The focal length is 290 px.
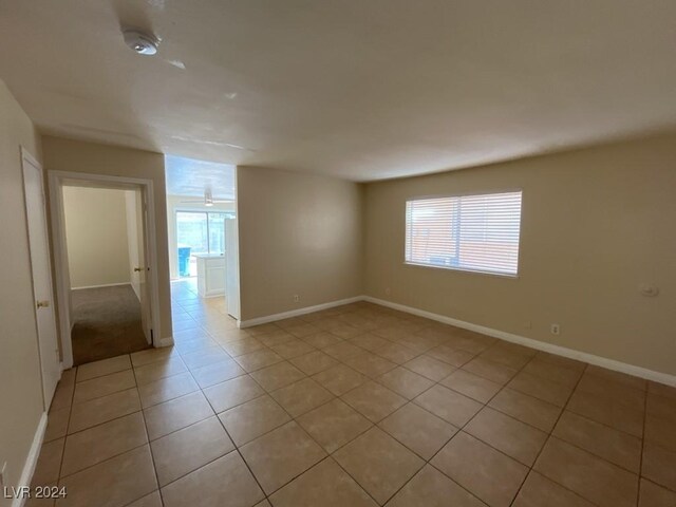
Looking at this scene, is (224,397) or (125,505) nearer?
(125,505)

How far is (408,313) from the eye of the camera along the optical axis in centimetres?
517

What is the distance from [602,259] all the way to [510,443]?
2.35 metres

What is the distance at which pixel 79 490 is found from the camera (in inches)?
66.5

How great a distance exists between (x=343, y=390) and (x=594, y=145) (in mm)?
3663

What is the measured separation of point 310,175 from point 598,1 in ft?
13.7

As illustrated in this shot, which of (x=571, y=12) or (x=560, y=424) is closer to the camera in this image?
(x=571, y=12)

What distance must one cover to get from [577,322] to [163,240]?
16.8 ft

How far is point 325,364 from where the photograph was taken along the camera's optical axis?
10.6 feet

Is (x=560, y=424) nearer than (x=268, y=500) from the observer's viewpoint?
No

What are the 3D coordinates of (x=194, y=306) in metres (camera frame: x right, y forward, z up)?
(-2.84, 5.66, -1.06)

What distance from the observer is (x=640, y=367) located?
2.97 m

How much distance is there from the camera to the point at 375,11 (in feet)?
3.96

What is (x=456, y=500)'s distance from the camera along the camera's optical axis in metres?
1.65

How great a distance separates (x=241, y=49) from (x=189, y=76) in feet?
1.56

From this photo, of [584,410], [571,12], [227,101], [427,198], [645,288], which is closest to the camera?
[571,12]

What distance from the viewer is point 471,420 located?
2.32 m

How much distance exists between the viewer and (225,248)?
493cm

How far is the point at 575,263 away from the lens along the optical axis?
3.31 meters

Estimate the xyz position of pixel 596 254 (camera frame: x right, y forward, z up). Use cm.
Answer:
(287, 317, -1)

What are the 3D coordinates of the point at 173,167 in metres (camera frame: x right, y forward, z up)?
(-2.60, 4.52, 1.36)

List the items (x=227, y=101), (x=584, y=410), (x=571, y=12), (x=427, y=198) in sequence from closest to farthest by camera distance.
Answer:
(x=571, y=12)
(x=227, y=101)
(x=584, y=410)
(x=427, y=198)

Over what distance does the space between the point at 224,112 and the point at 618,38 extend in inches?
94.3
